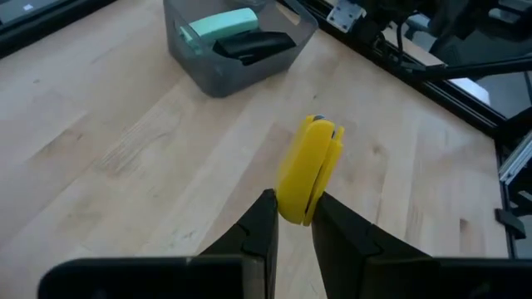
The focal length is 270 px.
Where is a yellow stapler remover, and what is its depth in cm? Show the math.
Location: (311, 160)
Opposite edges: (285, 217), (328, 120)
Size in pixels = √((328 - 285)² + (217 - 120)²) = 106 px
Actual size ≈ 3.7 cm
Depth = focal length · actual size / size in pixels = 270 · 3.7 / 106 = 9.4 cm
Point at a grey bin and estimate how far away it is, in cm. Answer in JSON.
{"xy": [219, 73], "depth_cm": 32.9}
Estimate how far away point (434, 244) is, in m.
0.38
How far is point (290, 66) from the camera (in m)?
0.45
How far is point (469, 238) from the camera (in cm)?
40.4
